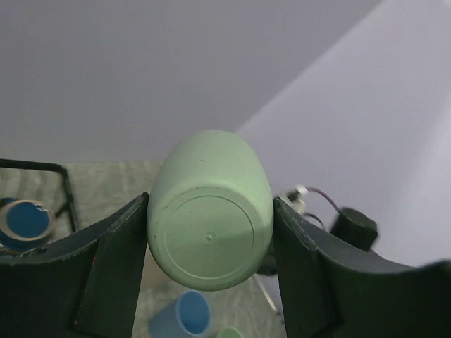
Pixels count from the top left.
Judging by the image, how wide do you think the green cup seen at (210, 209) is?
Side to side, the width of the green cup seen at (210, 209) is about 5.2 cm.
depth of the green cup seen at (210, 209)
Measured from the camera, the green cup seen at (210, 209) is 11.1 cm away.
Whats the length of the green cup seen at (210, 209)
The maximum extent of the green cup seen at (210, 209) is roughly 7.8 cm.
